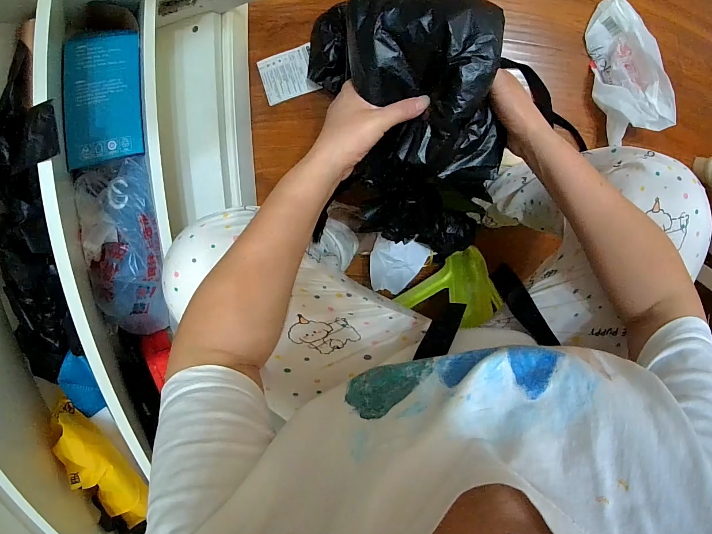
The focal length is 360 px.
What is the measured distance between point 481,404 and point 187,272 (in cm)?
28.7

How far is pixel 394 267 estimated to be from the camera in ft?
2.377

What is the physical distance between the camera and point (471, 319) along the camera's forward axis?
1.736 feet

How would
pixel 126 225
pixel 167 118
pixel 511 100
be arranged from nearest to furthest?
1. pixel 511 100
2. pixel 126 225
3. pixel 167 118

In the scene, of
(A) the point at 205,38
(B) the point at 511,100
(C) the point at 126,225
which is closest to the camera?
(B) the point at 511,100

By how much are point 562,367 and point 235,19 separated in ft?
2.496

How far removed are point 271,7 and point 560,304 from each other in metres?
0.745

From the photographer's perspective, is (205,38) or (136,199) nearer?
(136,199)

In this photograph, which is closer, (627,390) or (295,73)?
(627,390)

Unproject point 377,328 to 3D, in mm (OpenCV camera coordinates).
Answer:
(25, 71, 407)

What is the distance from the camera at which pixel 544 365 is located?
0.719 ft

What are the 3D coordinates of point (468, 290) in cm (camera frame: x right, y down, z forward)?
(19.2, 4.0, 58.3)

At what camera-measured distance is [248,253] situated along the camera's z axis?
0.282m

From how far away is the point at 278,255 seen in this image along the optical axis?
28.8 centimetres

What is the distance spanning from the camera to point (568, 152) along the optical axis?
0.263 metres

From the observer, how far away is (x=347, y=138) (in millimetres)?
287

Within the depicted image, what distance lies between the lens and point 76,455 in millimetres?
314

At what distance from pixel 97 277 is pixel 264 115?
1.545 feet

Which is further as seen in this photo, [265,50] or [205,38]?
[265,50]

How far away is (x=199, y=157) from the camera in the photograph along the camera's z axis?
622mm

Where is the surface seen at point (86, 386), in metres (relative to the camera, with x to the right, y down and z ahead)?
(-0.383, 0.178, 0.381)

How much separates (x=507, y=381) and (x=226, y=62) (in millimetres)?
687

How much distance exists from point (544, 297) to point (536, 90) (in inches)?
17.31
